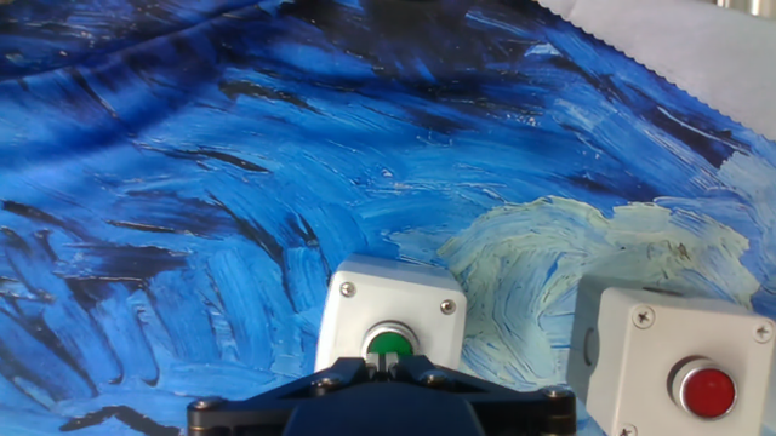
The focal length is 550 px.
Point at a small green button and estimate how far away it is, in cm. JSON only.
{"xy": [389, 343], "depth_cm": 27.5}
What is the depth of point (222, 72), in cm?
34.6
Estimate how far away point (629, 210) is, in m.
0.349
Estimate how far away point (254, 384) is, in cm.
36.1
